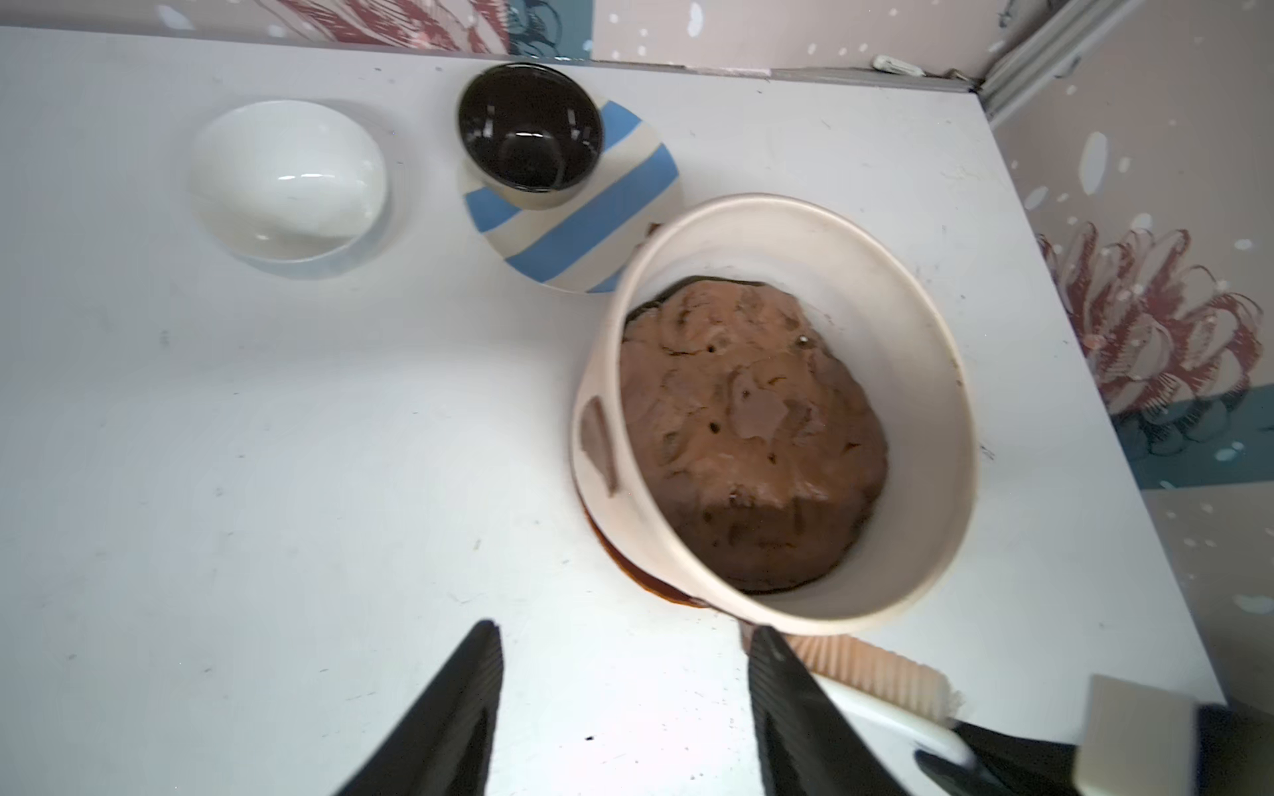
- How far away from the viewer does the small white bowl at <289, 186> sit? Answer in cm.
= 33.5
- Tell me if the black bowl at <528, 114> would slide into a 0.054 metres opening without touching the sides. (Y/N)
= N
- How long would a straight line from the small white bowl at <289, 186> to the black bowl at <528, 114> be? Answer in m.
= 0.190
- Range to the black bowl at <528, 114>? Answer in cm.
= 37.6
